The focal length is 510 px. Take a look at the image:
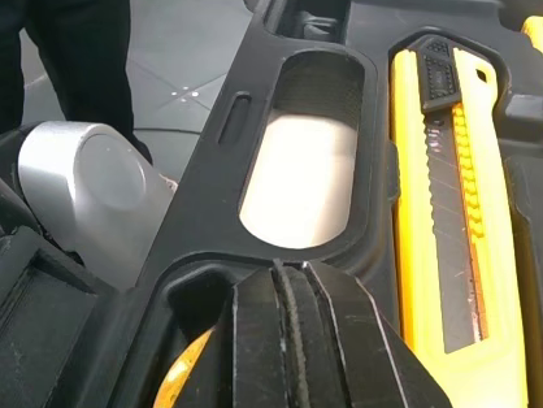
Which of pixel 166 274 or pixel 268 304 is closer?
pixel 268 304

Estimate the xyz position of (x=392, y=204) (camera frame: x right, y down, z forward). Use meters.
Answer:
(0.031, 0.000, 0.131)

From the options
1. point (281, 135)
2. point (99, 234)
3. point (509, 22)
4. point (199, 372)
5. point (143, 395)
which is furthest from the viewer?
point (99, 234)

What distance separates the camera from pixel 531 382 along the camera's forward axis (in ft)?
0.32

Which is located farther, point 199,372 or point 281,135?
point 281,135

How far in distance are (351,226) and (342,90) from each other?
0.215 ft

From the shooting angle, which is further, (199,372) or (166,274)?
(166,274)

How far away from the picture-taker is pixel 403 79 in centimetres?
16.4

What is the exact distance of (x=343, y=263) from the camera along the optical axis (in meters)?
0.11

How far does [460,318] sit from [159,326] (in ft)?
0.20

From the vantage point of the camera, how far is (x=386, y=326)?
0.07m

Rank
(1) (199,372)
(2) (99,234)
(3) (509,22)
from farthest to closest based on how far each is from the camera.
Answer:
(2) (99,234)
(3) (509,22)
(1) (199,372)

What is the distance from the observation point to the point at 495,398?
9.5cm

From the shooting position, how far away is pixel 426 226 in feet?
0.40

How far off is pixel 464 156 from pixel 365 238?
4.3cm

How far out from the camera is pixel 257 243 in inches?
4.46

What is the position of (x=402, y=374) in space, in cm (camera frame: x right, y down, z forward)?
(1.7, 2.2, 6.4)

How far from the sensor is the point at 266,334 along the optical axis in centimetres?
6.9

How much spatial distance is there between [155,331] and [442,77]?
4.71 inches

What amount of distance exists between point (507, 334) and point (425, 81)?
88mm

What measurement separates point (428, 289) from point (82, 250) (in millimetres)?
271

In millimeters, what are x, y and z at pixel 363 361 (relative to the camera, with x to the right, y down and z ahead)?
(12, 20, 64)

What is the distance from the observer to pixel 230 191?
125 mm
